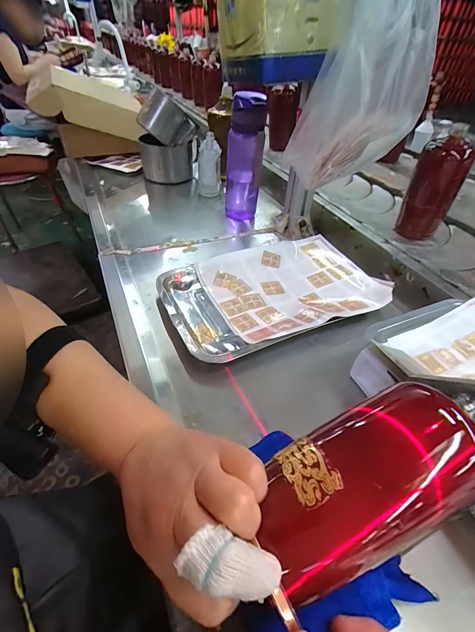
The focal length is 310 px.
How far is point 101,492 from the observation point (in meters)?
0.404

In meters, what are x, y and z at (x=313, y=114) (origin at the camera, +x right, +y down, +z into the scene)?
(0.106, -0.280, 0.432)

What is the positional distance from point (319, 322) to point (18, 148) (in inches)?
69.50

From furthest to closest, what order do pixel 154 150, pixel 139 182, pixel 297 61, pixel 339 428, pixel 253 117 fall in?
pixel 139 182, pixel 154 150, pixel 253 117, pixel 297 61, pixel 339 428

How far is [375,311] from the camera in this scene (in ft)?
1.507

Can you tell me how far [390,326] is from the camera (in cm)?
37.8

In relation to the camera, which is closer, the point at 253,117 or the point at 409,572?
the point at 409,572

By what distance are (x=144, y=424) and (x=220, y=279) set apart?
31.6 cm

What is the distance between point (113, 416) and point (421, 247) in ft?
1.977

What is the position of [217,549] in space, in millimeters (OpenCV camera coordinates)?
(-9, 109, 144)

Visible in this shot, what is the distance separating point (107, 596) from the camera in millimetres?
276

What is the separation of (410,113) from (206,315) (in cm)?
39.9

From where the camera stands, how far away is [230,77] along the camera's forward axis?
47.0cm

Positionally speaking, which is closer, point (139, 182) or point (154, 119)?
point (154, 119)

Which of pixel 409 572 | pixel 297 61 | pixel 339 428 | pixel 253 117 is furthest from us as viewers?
pixel 253 117

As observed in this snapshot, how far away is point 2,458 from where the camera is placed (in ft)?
0.790

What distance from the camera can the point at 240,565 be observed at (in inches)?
5.64

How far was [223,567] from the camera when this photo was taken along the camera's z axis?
0.139 m

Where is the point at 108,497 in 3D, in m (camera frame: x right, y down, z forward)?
(-0.167, 0.234, 0.401)

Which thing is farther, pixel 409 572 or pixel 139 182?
pixel 139 182

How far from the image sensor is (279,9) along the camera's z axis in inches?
14.48

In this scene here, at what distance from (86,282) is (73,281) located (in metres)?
0.118
